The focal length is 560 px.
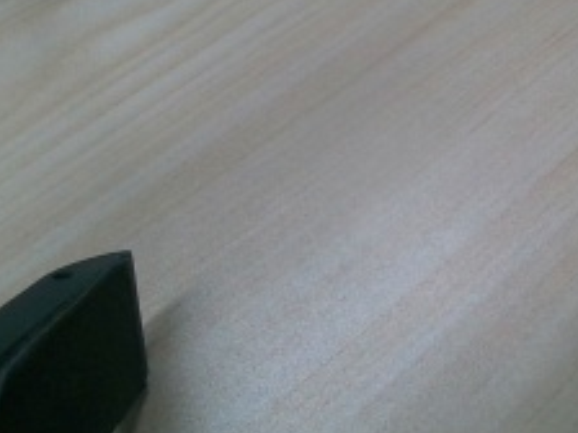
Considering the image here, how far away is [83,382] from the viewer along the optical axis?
0.244 feet

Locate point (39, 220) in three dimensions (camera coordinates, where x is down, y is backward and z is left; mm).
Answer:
(1, -122, 51)

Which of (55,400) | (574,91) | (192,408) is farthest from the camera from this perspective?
(574,91)

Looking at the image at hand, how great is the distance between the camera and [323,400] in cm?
9.8

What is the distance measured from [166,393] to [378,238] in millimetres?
49

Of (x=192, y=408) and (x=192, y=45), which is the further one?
(x=192, y=45)

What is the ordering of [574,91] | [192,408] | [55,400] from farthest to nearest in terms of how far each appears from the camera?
[574,91] > [192,408] > [55,400]

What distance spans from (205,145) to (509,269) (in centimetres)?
7.0

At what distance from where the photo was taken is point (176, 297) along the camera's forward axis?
0.363 ft

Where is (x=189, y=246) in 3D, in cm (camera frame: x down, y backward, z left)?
(0.6, -11.6, 1.9)

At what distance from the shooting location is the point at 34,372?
0.066 meters

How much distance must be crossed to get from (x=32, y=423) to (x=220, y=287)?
4.9 centimetres

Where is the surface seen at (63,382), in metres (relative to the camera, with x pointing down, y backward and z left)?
(0.020, -0.070, 0.027)

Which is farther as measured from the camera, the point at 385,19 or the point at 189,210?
the point at 385,19

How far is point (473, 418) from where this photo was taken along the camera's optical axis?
0.306 ft

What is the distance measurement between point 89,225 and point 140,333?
0.129 feet

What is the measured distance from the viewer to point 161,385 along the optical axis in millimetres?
103

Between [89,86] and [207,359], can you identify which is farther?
[89,86]

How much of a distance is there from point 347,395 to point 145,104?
0.080 m

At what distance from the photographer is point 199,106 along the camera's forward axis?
0.132 metres

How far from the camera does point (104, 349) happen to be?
79 mm

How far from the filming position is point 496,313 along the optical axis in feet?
0.334

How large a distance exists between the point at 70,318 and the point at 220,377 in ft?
0.123
